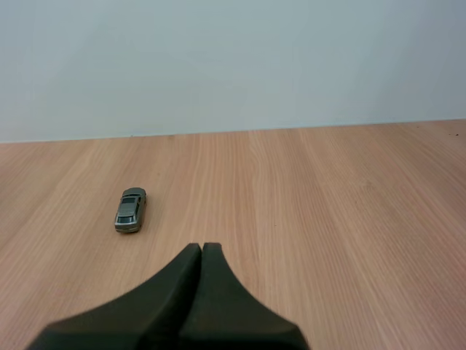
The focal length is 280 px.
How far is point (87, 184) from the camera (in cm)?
38.2
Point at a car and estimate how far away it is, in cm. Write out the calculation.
Position in the image: (132, 208)
Endpoints: (118, 207), (144, 212)
Size in the image = √((144 − 118)² + (212 − 207)²) = 26 px
True size ≈ 2.8 cm
Depth = focal length × true size ÷ size in the image = 280 × 2.8 ÷ 26 = 30.2 cm
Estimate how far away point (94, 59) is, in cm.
41.4
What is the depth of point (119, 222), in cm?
29.5
